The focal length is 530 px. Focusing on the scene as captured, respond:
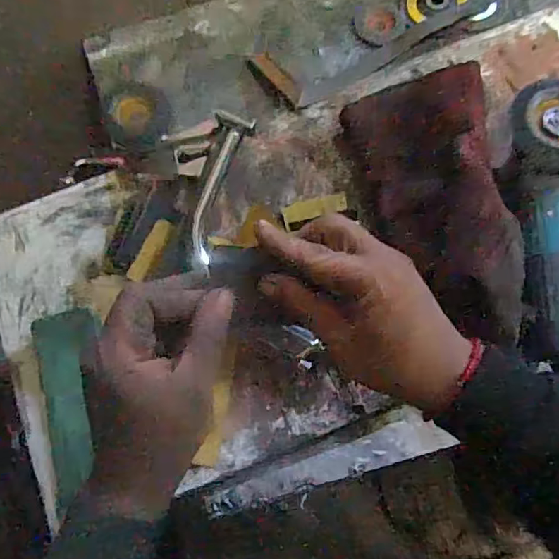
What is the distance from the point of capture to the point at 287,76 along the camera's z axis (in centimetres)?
64.4

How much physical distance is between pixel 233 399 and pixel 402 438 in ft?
0.545

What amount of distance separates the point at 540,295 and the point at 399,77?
30.7 cm

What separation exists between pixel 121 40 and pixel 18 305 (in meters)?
0.355

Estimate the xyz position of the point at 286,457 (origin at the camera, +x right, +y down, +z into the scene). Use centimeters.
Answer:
(0.7, 16.9, 49.7)

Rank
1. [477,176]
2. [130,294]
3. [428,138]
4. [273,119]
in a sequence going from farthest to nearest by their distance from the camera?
[273,119] → [428,138] → [477,176] → [130,294]

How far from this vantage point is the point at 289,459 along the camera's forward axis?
1.627 feet

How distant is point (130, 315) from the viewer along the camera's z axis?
0.283 m

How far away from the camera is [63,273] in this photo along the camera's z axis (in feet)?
1.862

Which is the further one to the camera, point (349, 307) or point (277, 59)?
point (277, 59)

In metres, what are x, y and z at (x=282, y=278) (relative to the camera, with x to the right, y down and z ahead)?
(0.002, 0.000, 0.316)

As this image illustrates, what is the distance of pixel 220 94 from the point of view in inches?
25.21

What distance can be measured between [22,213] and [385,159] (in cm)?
40.1

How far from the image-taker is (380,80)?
24.59 inches

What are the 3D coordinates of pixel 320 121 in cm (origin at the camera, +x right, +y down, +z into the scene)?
(4.7, -18.1, 60.9)

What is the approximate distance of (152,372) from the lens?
287 millimetres

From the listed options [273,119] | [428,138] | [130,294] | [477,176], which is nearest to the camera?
[130,294]

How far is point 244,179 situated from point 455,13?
13.87 inches

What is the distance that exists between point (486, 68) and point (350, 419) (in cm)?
43.8

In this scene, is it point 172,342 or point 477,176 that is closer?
point 172,342

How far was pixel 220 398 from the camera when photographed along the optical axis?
0.509m

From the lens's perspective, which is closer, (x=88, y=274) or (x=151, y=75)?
(x=88, y=274)

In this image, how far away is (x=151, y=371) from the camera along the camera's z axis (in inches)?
11.27
